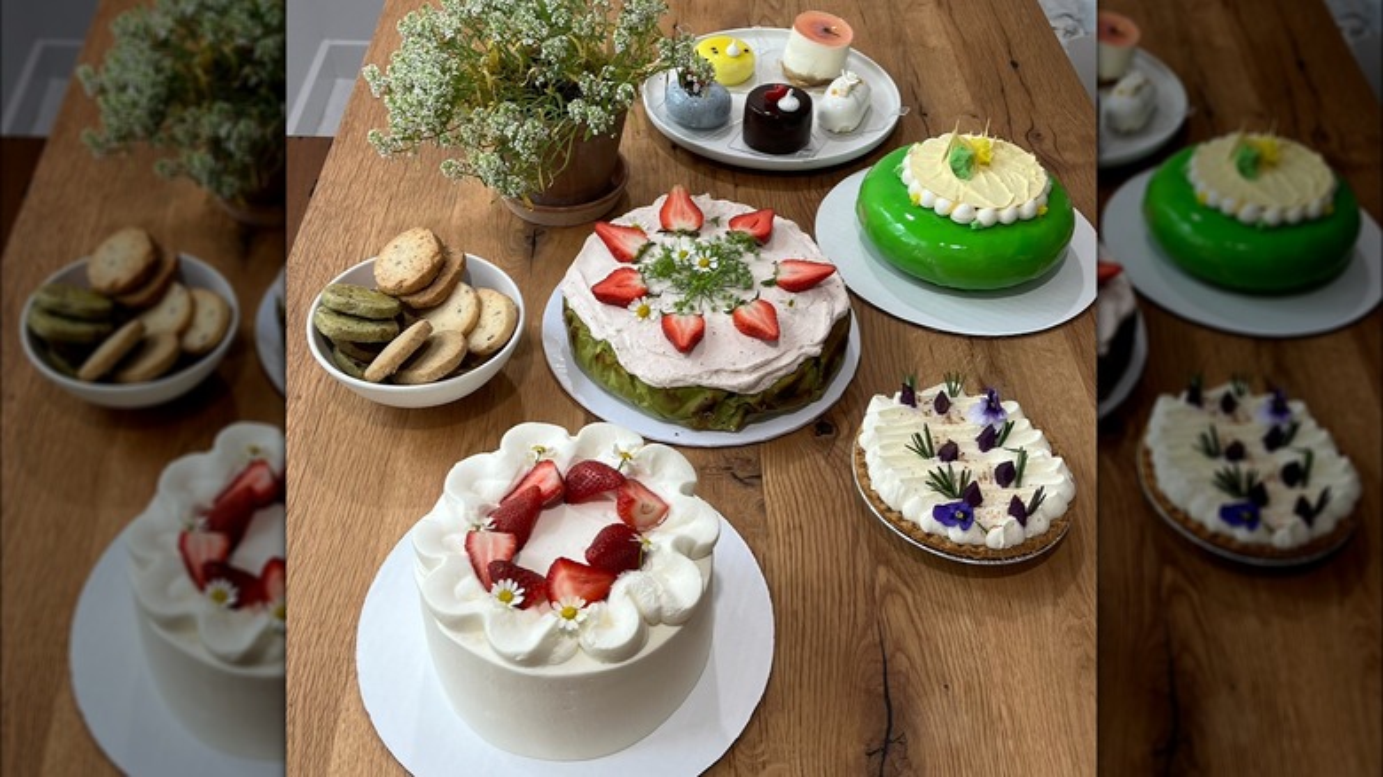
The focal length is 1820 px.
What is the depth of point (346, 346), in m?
1.610
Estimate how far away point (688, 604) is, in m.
1.418
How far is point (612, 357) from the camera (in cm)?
167.4
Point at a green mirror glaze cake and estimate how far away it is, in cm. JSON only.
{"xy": [965, 213], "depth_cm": 174.6}
